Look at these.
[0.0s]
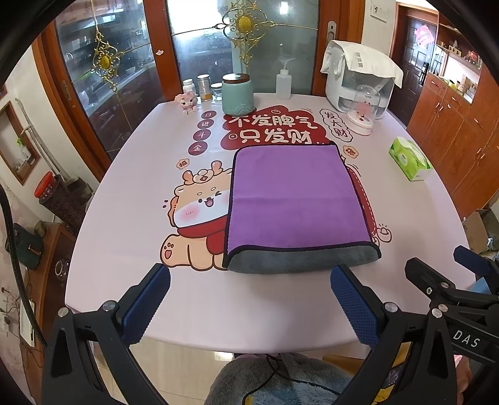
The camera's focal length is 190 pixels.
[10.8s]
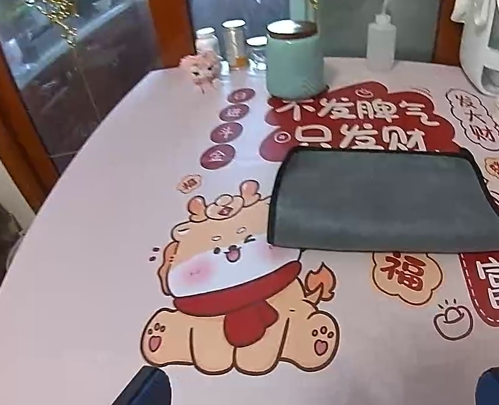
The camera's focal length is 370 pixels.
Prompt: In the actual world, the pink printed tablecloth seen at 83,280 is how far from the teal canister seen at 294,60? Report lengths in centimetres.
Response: 48.7 cm

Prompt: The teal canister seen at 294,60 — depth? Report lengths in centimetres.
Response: 61.7 cm

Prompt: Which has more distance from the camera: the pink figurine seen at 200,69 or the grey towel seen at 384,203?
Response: the pink figurine

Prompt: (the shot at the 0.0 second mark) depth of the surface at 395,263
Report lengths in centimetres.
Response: 30.0 cm

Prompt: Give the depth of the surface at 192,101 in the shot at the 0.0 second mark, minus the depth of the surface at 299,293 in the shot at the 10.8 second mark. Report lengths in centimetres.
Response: 24.3 cm

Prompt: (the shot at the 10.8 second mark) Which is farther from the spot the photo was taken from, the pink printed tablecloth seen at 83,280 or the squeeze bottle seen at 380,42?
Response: the squeeze bottle

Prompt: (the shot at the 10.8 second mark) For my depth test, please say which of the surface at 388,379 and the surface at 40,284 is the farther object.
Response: the surface at 40,284

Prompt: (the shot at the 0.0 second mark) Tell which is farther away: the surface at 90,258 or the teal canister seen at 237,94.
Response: the teal canister seen at 237,94

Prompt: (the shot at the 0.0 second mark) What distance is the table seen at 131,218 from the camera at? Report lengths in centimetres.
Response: 38.6 cm

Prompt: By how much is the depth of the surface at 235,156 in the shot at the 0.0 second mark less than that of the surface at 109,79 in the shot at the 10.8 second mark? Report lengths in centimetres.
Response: 65.4 cm

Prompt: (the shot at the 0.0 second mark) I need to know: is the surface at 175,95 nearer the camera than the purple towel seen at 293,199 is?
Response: no

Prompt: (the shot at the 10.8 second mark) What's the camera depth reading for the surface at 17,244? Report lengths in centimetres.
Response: 144.2 cm

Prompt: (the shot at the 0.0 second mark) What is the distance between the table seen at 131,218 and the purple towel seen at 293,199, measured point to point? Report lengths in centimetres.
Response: 36.8 cm

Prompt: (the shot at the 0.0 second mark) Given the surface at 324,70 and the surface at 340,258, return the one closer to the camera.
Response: the surface at 340,258

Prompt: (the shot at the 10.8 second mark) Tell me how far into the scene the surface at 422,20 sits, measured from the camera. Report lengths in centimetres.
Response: 74.9 cm

